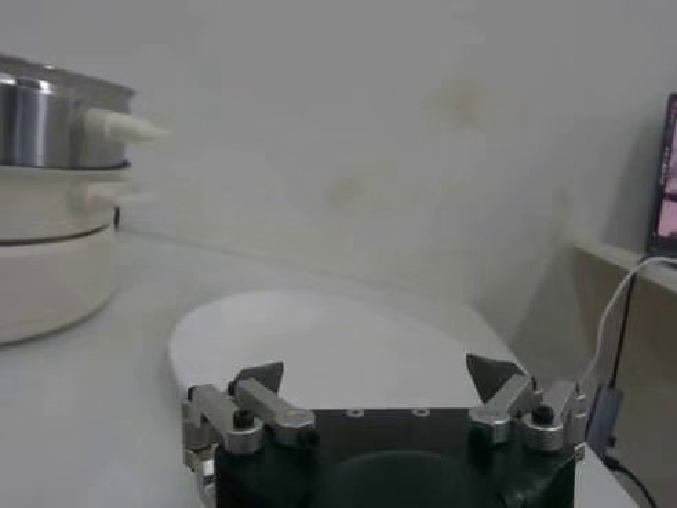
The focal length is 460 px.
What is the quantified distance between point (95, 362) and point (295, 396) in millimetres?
171

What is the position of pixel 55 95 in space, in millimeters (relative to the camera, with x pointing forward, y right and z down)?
(355, -216, -120)

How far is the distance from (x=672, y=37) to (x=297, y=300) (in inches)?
28.41

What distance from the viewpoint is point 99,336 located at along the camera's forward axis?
428 mm

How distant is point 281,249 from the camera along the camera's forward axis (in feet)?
2.533

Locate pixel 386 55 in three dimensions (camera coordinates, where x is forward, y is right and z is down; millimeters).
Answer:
(712, 76, -309)

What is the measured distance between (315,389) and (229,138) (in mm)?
478

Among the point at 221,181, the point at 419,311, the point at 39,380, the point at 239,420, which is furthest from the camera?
the point at 221,181

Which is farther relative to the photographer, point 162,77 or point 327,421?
point 162,77

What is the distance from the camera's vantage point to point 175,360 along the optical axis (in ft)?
1.170

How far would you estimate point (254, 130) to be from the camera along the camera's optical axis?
0.737m

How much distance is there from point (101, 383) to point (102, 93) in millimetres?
239

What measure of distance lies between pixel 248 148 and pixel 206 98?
0.100 m

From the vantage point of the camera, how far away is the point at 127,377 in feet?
1.227

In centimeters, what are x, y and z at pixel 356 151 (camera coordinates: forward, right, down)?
(74.1, 3.0, -16.6)

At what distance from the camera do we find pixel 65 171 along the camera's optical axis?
1.209ft

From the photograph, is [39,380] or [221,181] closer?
[39,380]

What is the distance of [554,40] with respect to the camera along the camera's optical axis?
705 mm

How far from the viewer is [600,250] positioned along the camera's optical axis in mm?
688

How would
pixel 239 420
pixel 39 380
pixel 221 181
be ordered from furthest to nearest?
pixel 221 181
pixel 39 380
pixel 239 420

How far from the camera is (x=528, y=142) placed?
2.420 ft

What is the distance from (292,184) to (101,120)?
1.278 ft

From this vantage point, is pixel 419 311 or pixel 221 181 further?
pixel 221 181
